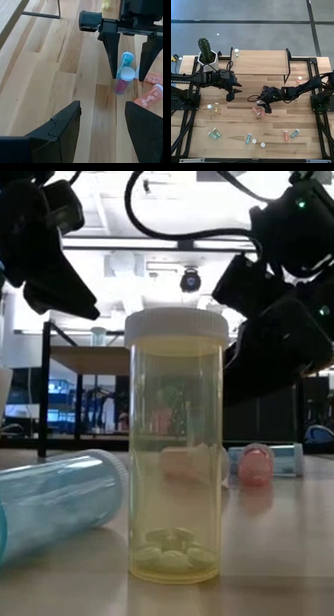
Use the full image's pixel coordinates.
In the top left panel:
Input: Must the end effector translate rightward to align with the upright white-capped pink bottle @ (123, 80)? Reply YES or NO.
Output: YES
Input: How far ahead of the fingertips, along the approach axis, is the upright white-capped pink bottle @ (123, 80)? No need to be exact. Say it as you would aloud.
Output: fifteen centimetres
